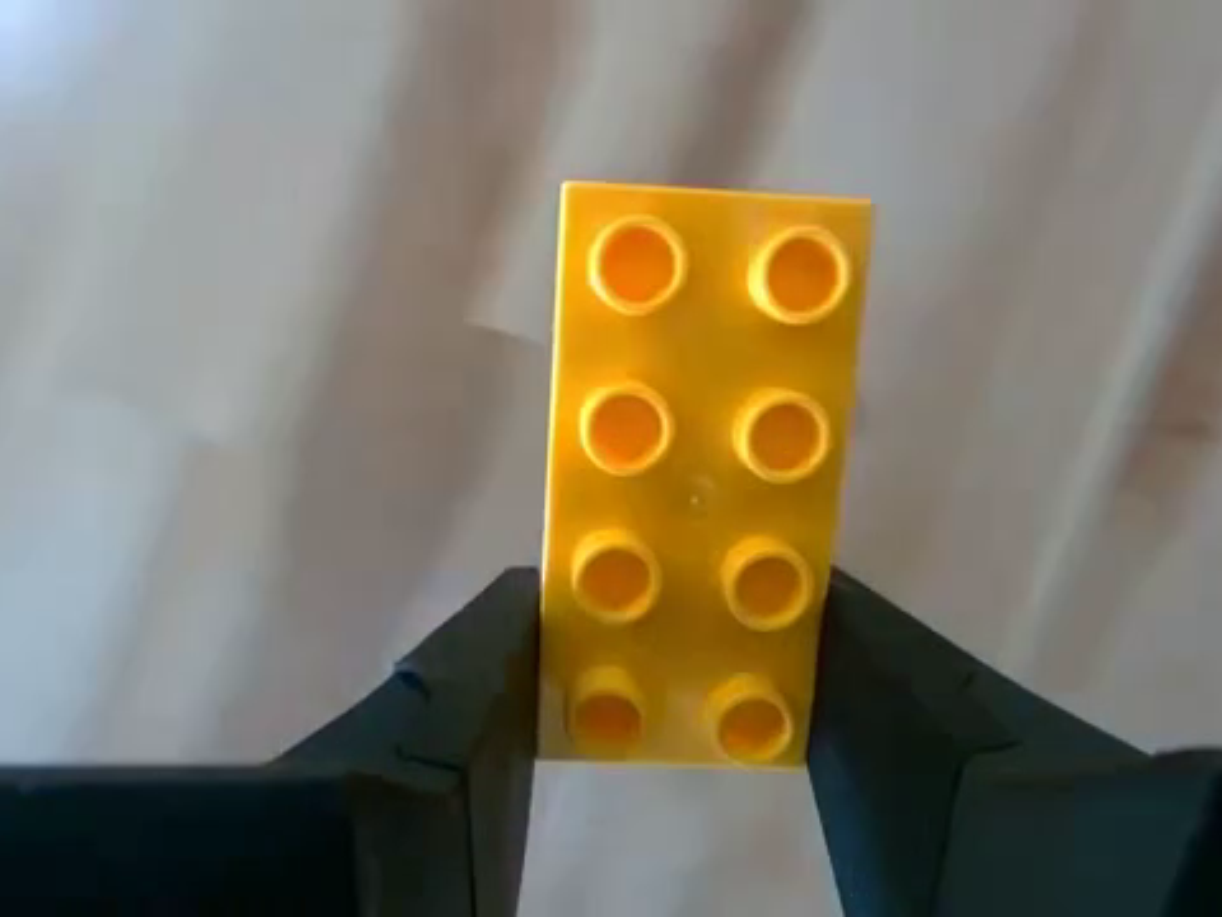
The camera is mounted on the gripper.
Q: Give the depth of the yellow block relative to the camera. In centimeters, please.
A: 8.5cm
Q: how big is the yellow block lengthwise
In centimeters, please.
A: 6.1cm
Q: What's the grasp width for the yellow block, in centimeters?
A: 3.1cm
